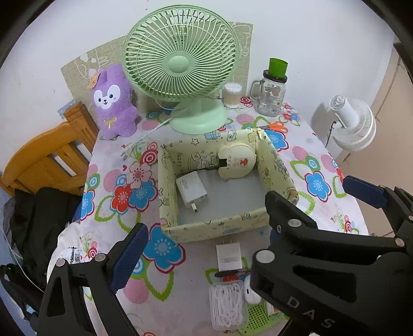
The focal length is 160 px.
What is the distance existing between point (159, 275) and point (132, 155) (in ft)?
0.985

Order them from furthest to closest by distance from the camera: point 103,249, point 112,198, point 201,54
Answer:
point 112,198, point 103,249, point 201,54

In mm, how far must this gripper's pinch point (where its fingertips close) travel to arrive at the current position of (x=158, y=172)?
139

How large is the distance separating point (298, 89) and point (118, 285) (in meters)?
0.785

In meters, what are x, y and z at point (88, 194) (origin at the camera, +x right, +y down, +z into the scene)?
(-0.312, 0.036, 0.326)

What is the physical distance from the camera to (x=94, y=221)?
11.40 inches

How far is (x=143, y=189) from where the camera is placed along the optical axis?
12.96 inches

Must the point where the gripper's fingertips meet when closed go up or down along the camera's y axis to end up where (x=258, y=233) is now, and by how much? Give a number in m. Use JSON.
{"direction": "down", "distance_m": 0.064}

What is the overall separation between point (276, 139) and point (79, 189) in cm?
92.2

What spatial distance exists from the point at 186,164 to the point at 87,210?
0.275 metres

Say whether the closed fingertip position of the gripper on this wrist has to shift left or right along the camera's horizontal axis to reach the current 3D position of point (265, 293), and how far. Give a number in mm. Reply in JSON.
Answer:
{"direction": "right", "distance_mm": 25}

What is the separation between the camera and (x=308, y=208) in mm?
292

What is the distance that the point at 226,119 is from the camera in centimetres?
44.0

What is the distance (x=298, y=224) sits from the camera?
2.62 inches

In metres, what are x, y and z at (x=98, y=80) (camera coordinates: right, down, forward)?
(-0.306, -0.277, 0.295)

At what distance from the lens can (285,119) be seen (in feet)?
1.472

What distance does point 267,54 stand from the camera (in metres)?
0.384

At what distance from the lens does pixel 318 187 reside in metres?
0.317

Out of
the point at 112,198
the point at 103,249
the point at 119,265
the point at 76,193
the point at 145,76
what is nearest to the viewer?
the point at 119,265

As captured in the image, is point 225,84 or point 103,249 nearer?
point 103,249

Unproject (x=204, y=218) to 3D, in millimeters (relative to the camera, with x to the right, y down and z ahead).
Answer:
(-5, 69, 286)

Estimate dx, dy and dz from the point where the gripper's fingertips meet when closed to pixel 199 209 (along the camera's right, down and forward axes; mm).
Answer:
(-16, 21, 164)

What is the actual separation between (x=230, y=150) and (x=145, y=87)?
218 millimetres

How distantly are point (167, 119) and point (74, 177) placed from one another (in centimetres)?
57.5

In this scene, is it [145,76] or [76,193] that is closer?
[145,76]

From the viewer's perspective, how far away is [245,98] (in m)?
0.511

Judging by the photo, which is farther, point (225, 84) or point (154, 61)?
point (225, 84)
